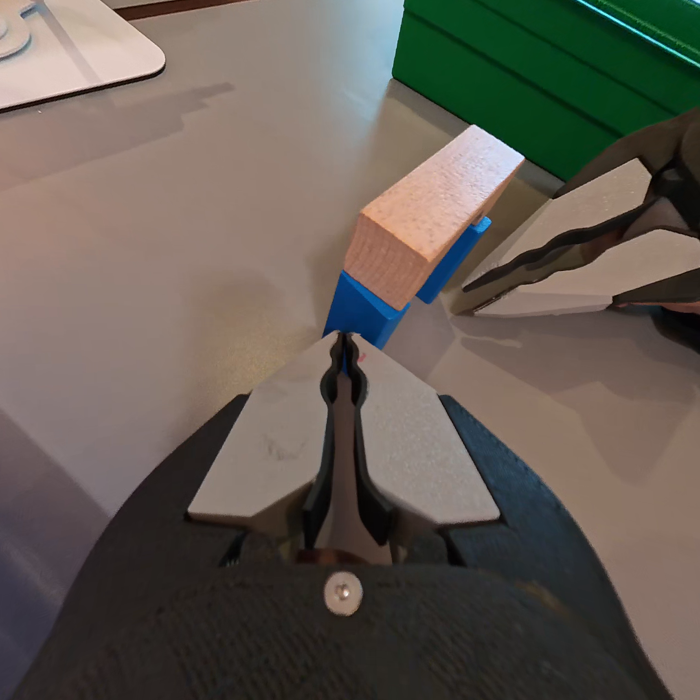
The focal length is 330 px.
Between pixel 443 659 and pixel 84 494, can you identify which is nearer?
pixel 443 659

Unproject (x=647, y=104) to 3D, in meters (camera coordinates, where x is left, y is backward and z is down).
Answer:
(-0.226, -0.263, -0.187)

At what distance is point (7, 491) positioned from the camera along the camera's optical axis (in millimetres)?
124

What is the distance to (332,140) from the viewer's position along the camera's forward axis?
0.921 ft

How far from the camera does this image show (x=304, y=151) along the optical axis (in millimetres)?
265

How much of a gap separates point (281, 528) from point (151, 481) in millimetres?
30

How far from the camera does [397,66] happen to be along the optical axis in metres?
0.344

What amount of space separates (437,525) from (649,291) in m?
0.172

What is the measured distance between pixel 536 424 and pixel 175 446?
0.641 ft

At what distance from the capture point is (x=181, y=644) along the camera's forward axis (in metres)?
0.042

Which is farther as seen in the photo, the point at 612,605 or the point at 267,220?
the point at 267,220

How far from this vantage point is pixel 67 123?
0.222 metres

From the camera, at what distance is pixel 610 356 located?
0.233 m

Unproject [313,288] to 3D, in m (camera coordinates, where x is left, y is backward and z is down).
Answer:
(0.023, -0.204, -0.038)

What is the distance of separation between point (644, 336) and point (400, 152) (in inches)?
9.64

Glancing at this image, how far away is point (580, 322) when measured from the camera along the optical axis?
24.4 centimetres

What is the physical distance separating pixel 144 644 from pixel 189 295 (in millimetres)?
168

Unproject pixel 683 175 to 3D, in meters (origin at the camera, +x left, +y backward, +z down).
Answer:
(-0.161, -0.165, -0.084)

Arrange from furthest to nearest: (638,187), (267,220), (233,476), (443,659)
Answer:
(267,220)
(638,187)
(233,476)
(443,659)

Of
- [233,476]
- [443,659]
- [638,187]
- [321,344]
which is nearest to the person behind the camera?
[443,659]

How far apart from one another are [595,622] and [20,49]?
41.8 centimetres

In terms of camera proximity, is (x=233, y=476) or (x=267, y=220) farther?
(x=267, y=220)

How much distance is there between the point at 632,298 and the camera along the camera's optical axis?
0.162m
